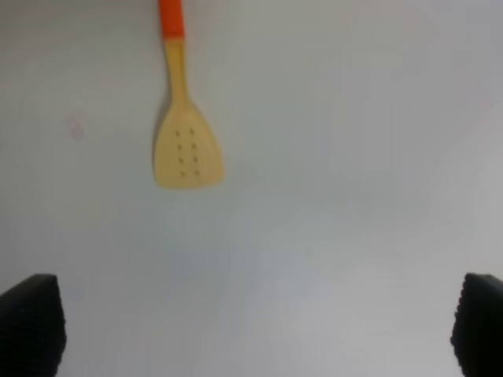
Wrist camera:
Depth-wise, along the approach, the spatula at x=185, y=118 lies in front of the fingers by 22 cm.
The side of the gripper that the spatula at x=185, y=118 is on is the left.
